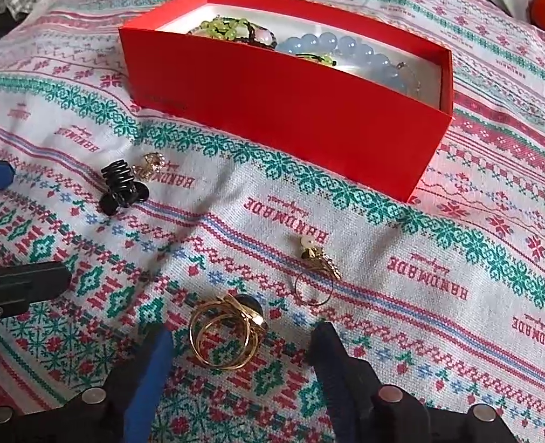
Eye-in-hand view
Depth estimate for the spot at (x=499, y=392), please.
about 105 mm
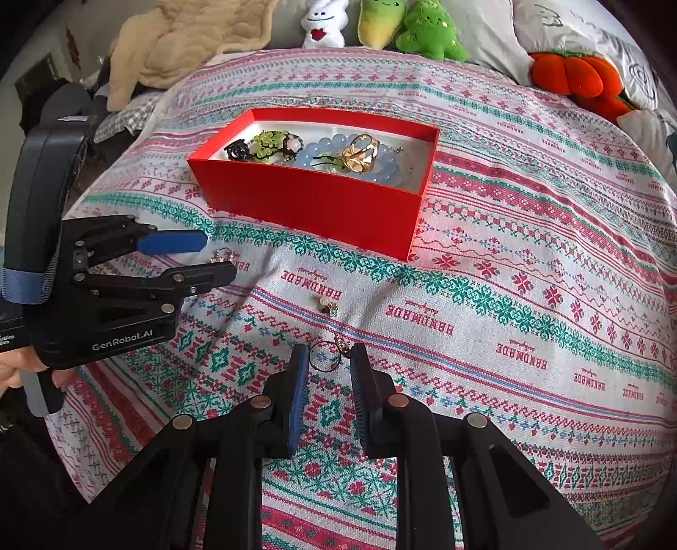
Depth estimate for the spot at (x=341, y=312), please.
about 156 mm
